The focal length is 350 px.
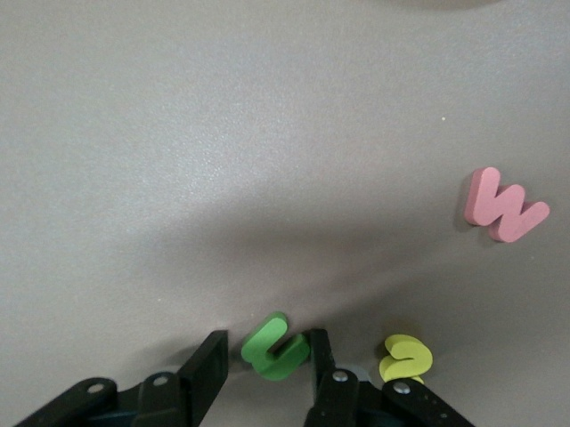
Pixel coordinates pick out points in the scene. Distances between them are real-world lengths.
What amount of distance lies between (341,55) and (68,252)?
146 mm

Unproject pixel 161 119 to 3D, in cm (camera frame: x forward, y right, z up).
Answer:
(14.6, -5.4, 4.2)

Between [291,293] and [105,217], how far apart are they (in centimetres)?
8.7

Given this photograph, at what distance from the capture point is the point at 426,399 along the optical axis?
0.332 ft

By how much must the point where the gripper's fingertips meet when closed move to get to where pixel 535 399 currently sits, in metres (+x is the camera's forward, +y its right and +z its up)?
(0.002, 0.130, -0.026)

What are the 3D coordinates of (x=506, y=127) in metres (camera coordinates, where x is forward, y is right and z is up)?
(0.155, 0.099, 0.041)

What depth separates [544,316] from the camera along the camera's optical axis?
163 mm

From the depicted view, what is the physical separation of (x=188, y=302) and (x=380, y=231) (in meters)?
0.091

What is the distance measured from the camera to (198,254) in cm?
15.1

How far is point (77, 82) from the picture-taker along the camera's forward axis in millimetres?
143

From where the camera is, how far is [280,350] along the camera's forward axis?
15.2 cm

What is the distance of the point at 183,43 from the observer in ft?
0.475

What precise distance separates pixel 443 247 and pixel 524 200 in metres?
0.044

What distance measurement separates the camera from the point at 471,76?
15.3 centimetres

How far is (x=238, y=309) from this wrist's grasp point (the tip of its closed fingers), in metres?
0.027

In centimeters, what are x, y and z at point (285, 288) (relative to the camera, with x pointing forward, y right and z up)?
(15.4, -0.1, -3.2)

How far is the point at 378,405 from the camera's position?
10.7 centimetres

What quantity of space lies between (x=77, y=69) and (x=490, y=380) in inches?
9.17

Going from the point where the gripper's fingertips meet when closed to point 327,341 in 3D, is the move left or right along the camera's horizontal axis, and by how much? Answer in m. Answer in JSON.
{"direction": "right", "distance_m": 0.027}

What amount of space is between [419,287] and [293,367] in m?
0.067

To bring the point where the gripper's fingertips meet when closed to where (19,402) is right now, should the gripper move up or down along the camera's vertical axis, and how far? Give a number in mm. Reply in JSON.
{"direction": "down", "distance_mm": 19}

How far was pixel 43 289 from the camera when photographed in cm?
14.8
